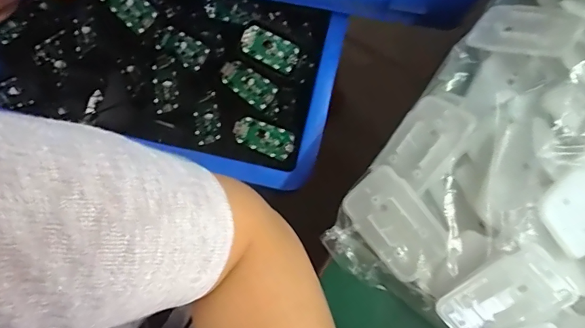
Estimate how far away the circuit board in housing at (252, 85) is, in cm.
48.3
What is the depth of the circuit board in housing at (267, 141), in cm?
47.5
